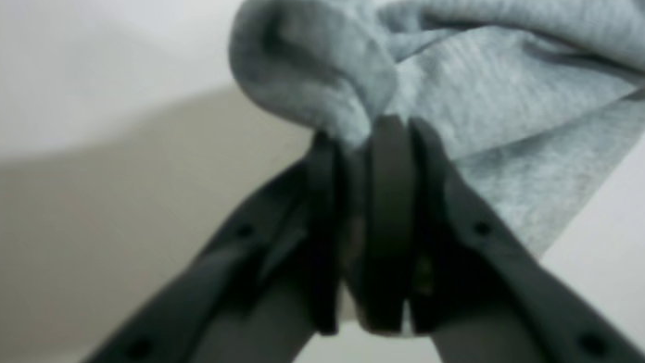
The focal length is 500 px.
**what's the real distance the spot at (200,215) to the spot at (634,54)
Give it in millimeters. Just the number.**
172

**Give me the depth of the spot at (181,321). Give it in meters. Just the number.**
0.07

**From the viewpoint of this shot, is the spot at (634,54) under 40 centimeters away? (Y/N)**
Y

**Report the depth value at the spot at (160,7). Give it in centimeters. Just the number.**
21

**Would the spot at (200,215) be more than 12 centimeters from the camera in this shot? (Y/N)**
Y

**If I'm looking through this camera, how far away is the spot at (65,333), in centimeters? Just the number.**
22

